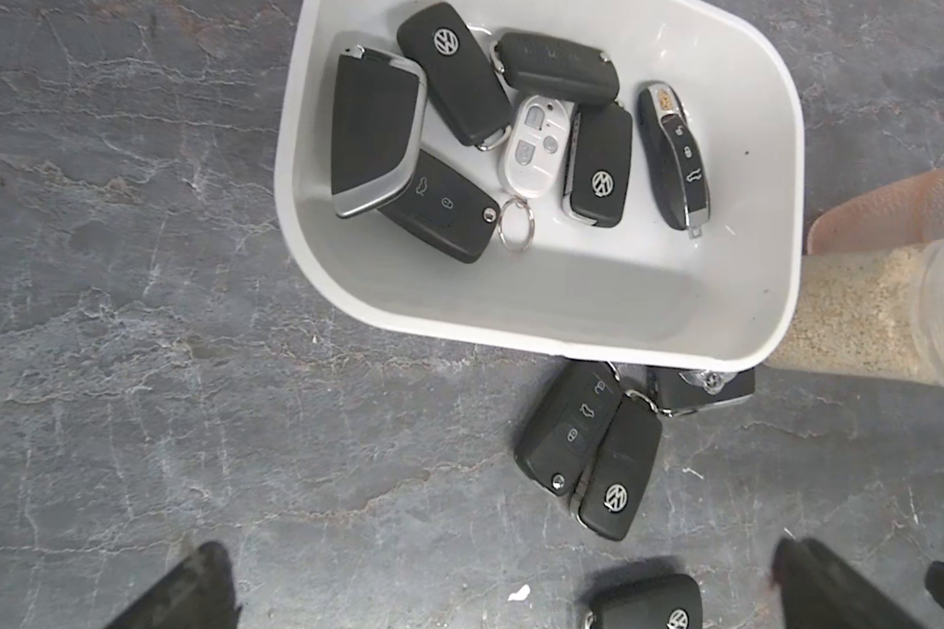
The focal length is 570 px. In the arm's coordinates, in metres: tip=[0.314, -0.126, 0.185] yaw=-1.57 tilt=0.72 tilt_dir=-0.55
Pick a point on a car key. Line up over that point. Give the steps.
Car key: at (433, 37)
Going straight down, the gripper lands at: (339, 409)
Gap right in the image: about 0.036 m
Gap up in the image: about 0.163 m
Image right, in the arm's axes = (cos(yaw), sin(yaw)) = (cos(-1.57), sin(-1.57)) = (0.001, -1.000)
Image up, in the arm's axes = (-sin(yaw), cos(yaw)) = (1.000, 0.001)
Move = gap right * image right + gap up * image up = 0.036 * (0.001, -1.000) + 0.163 * (1.000, 0.001) = (0.163, -0.036) m
Target = tip + move = (0.314, -0.126) + (0.163, -0.036) = (0.477, -0.162) m
Distance to move = sqrt(0.163^2 + (-0.036)^2) = 0.167 m
Already lined up (within 0.02 m)? 0.167 >= 0.02, so no
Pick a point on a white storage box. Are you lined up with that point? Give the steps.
White storage box: at (633, 293)
Going straight down, the gripper lands at: (339, 409)
Gap right in the image: about 0.158 m
Gap up in the image: about 0.050 m
Image right, in the arm's axes = (cos(yaw), sin(yaw)) = (cos(-1.57), sin(-1.57)) = (0.001, -1.000)
Image up, in the arm's axes = (-sin(yaw), cos(yaw)) = (1.000, 0.001)
Move = gap right * image right + gap up * image up = 0.158 * (0.001, -1.000) + 0.050 * (1.000, 0.001) = (0.050, -0.158) m
Target = tip + move = (0.314, -0.126) + (0.050, -0.158) = (0.364, -0.284) m
Distance to move = sqrt(0.050^2 + (-0.158)^2) = 0.166 m
Lined up (within 0.02 m)? 0.166 >= 0.02, so no
